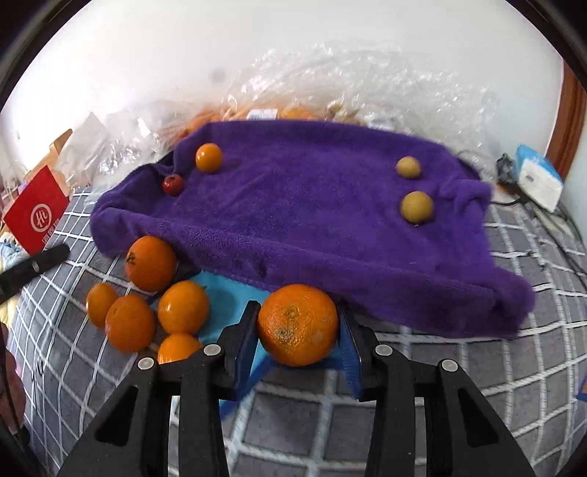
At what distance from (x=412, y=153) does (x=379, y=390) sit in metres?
0.246

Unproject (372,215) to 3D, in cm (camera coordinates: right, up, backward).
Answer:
(6.0, 2.7, -17.4)

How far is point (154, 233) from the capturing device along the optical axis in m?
0.143

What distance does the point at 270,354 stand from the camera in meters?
0.099

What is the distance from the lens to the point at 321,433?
8.7 centimetres

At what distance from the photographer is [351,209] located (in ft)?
0.597

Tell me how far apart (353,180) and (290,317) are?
0.160 m

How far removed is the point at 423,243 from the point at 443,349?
0.254 ft

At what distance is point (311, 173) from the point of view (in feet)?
0.728

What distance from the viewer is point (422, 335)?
4.56 inches

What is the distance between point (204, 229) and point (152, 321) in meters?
0.069

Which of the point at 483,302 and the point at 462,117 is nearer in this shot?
the point at 483,302

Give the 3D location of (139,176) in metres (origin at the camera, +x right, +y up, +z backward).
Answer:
(-0.173, 0.080, -0.195)

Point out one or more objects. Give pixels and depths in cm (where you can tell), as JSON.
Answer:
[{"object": "blue-and-white box", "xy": [537, 179]}, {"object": "purple towel", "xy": [293, 227], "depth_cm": 17.3}, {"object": "light blue cloth", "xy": [227, 293], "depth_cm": 14.5}, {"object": "small red fruit", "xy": [172, 185], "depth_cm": 20.6}]

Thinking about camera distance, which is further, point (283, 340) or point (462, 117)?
point (462, 117)

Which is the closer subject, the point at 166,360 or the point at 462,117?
the point at 166,360

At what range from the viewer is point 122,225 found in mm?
152

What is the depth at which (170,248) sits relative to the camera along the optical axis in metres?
0.144
